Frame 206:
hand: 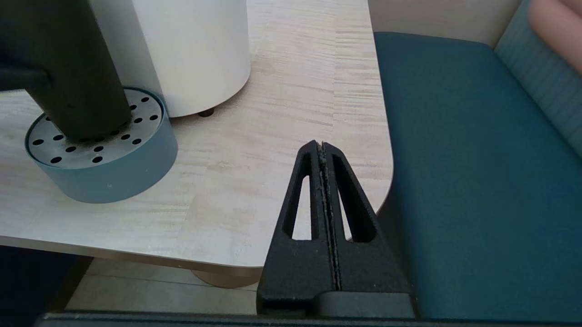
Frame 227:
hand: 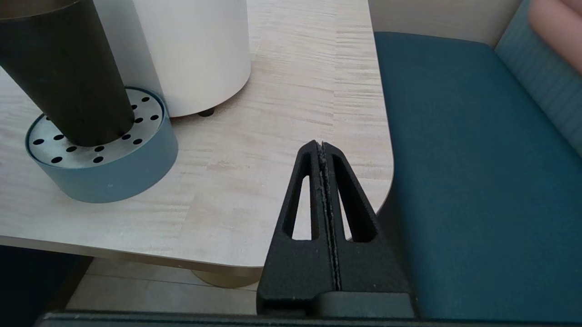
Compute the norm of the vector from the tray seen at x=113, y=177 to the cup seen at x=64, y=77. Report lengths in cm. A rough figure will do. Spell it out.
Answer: Nine centimetres.
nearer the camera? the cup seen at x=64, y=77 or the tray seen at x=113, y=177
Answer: The cup.
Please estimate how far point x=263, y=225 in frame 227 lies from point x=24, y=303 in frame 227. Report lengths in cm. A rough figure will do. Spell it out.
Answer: Ninety-three centimetres.
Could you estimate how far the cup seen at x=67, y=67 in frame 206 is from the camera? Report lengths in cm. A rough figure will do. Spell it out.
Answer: Twenty-one centimetres.
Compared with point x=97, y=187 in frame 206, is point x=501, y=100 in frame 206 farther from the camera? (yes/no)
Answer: Yes.
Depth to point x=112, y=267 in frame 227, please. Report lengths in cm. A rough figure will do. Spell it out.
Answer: One hundred two centimetres.
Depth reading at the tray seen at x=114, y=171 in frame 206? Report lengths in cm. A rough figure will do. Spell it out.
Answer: Twenty-five centimetres.
